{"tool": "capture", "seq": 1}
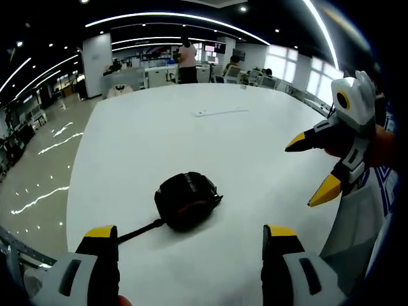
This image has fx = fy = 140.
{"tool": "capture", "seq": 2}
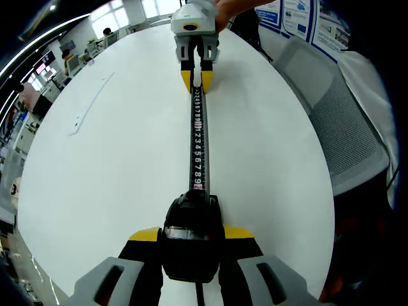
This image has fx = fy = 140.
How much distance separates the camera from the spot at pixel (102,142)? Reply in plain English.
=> The depth of the spot at pixel (102,142) is 229 mm.
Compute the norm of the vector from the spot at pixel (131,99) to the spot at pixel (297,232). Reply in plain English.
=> The spot at pixel (297,232) lies at a distance from the spot at pixel (131,99) of about 422 mm.
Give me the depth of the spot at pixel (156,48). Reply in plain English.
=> The depth of the spot at pixel (156,48) is 436 mm.
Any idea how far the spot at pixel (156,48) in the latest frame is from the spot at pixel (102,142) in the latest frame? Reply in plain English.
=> A straight line from the spot at pixel (156,48) in the latest frame to the spot at pixel (102,142) in the latest frame would be 517 mm long.
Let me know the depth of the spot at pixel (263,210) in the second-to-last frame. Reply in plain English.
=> Along the camera's viewing axis, the spot at pixel (263,210) in the second-to-last frame is 230 mm out.
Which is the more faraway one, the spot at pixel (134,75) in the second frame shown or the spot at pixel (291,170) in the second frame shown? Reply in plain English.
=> Out of the spot at pixel (134,75) in the second frame shown and the spot at pixel (291,170) in the second frame shown, the one further from the camera is the spot at pixel (134,75) in the second frame shown.
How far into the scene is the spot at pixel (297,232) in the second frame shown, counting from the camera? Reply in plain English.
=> Seen from the camera, the spot at pixel (297,232) in the second frame shown lies at a depth of 137 mm.
